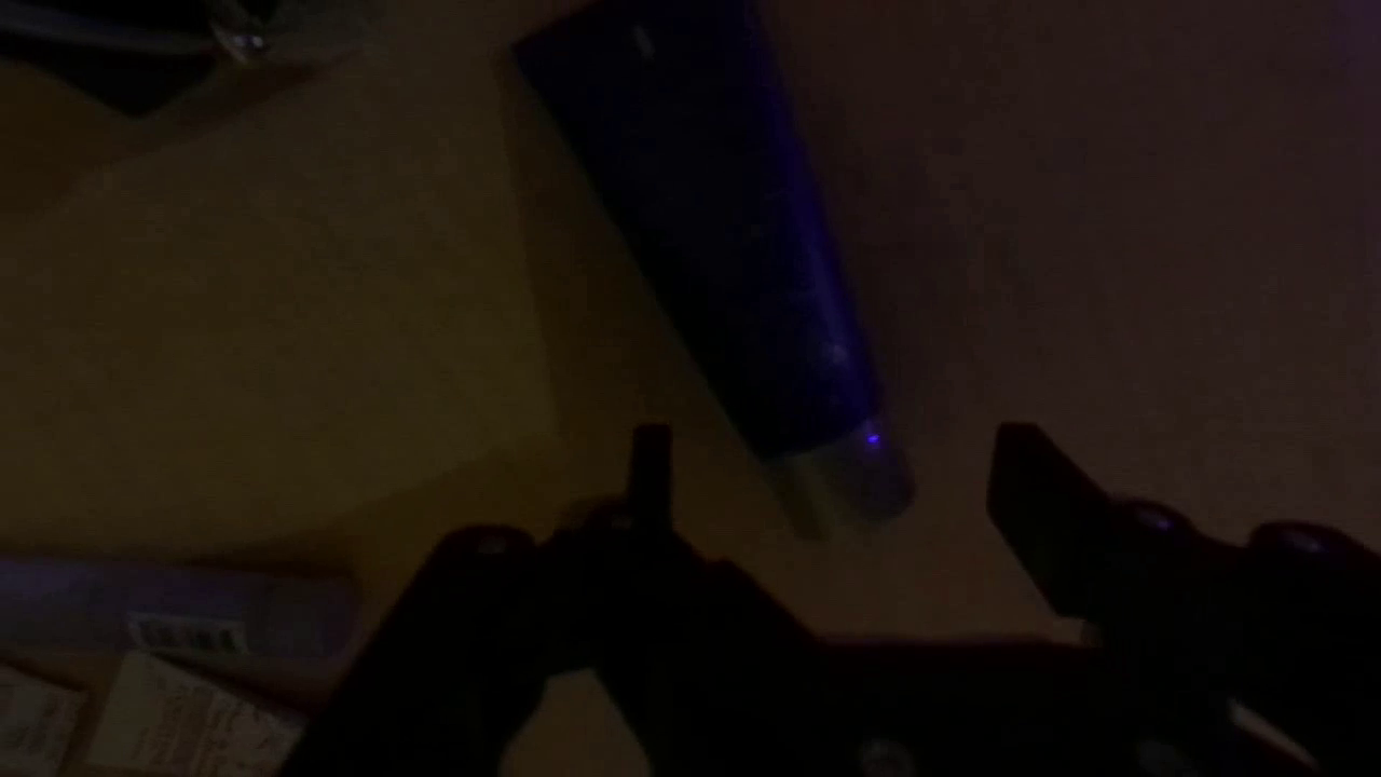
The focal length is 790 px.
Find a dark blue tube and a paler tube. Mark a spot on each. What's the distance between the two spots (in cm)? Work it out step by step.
Dark blue tube: at (722, 227), depth ≈ 15.0 cm
Paler tube: at (249, 604), depth ≈ 18.1 cm
Gap across the image ≈ 13.3 cm
Depth gap = 18.1 - 15.0 = 3.1 cm
Distance = √(gap across the image² + depth gap²) = √(13.3² + 3.1²) = 13.7 cm
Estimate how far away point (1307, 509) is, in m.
0.206
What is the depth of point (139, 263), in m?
0.171
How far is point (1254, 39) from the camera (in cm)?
16.4
